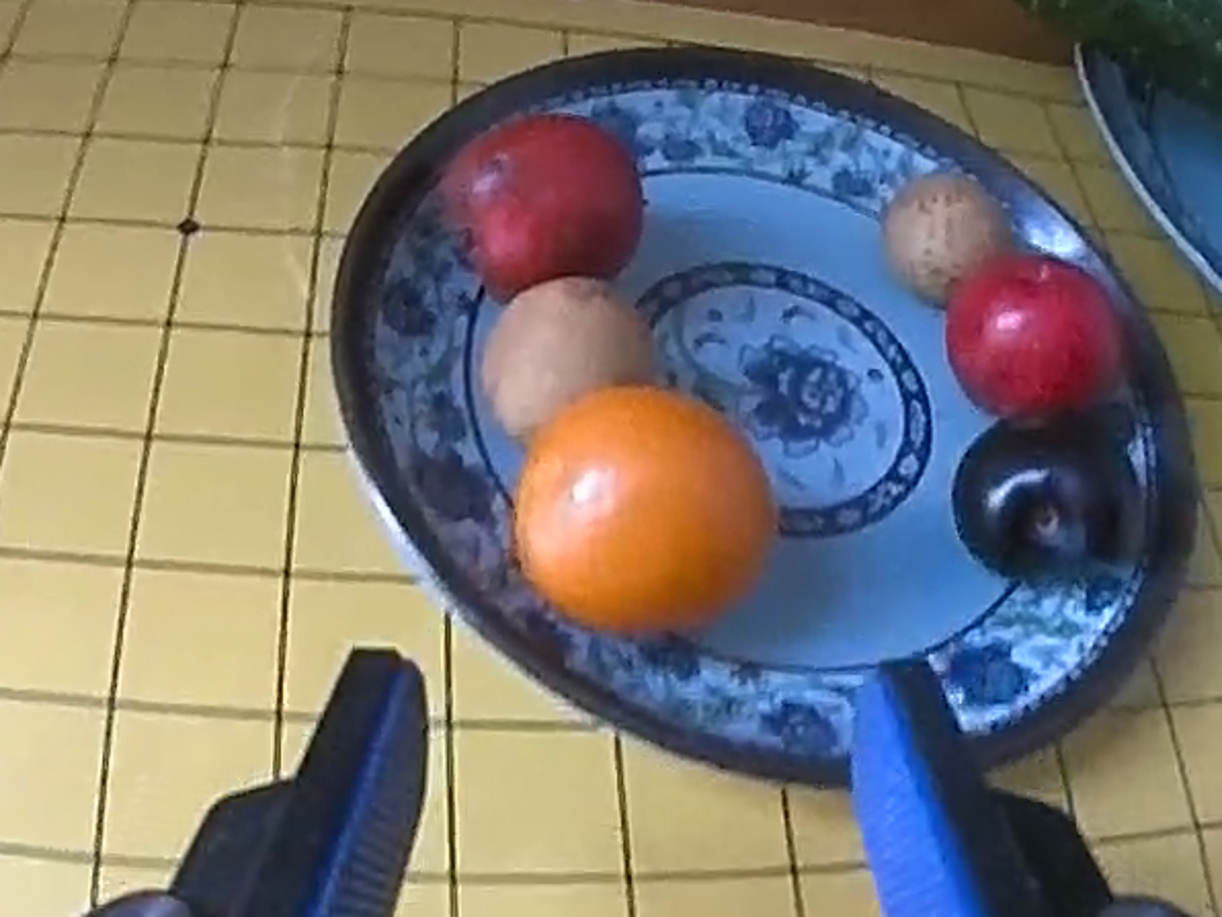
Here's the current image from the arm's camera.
The real-world width of the orange at (x=642, y=505) is close to 3.4 cm.
Out of the fruit plate at (x=767, y=163) and the orange at (x=642, y=505), closest to the camera is the orange.
Seen from the camera, the small tan fruit at (x=562, y=339) lies at a depth of 18.0 cm.
The fruit plate at (x=767, y=163) is approximately 14.6 cm in width.
